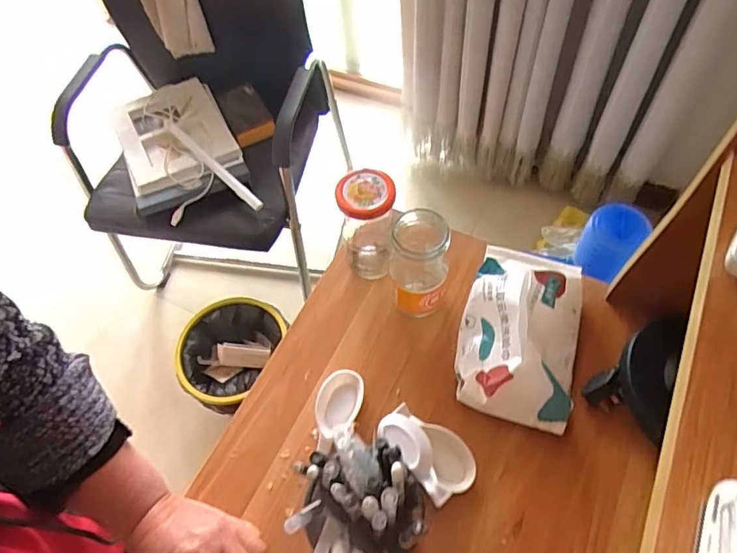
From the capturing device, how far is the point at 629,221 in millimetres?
753

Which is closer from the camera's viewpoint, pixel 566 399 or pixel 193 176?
pixel 566 399

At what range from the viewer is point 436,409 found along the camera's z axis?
1.645ft

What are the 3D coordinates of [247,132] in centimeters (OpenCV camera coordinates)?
(-28.3, -33.5, 120.9)

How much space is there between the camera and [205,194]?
3.489ft

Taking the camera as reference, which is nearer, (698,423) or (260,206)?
(698,423)

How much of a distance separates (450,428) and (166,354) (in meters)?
1.223

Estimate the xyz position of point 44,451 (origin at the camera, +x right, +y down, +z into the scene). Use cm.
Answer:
(-24.0, 12.9, 38.4)

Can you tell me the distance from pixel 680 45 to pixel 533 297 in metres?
1.015

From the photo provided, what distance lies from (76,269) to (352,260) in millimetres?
2075

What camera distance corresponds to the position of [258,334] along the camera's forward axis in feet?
3.721

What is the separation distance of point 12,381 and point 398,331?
0.347 m

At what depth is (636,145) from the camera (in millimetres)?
1360

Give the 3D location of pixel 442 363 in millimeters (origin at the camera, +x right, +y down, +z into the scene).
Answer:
(77, 90, 535)

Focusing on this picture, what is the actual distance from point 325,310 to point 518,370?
219mm

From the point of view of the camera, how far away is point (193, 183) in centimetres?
108.0

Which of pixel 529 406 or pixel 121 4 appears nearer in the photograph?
pixel 529 406

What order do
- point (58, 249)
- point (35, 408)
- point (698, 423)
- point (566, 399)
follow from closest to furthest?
point (698, 423)
point (35, 408)
point (566, 399)
point (58, 249)

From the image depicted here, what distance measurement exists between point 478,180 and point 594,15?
0.551 meters

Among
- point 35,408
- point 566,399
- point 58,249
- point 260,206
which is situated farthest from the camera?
point 58,249

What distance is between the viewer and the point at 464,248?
0.599m

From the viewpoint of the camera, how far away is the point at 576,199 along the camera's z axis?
1575mm

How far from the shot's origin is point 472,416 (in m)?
0.498
